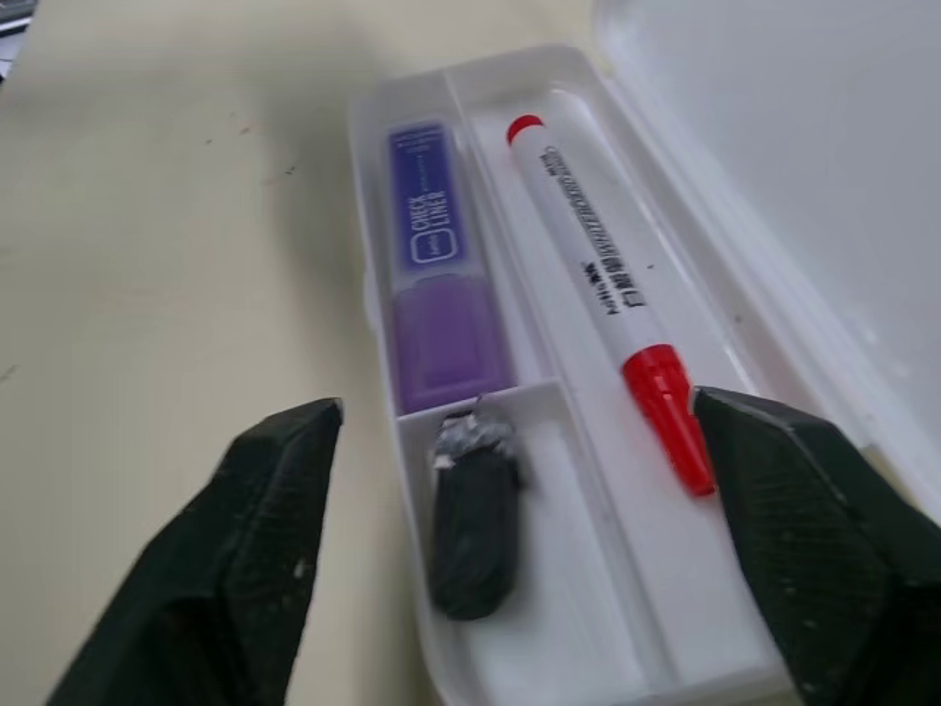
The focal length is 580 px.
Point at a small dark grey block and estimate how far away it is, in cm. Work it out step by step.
Pixel: (474, 515)
Edge pixels: (473, 620), (482, 413)
Apparent size = √((482 − 473)² + (620 − 413)²) = 207 px
Actual size ≈ 4.2 cm
Distance from the camera = focal length × actual size ÷ apparent size = 580 × 4.2 ÷ 207 = 11.8 cm
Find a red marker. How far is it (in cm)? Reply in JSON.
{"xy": [603, 302], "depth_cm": 15.1}
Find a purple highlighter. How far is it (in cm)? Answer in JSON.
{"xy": [434, 264], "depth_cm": 15.5}
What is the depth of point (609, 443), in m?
0.14
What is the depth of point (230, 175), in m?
0.22
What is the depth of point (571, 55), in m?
0.21
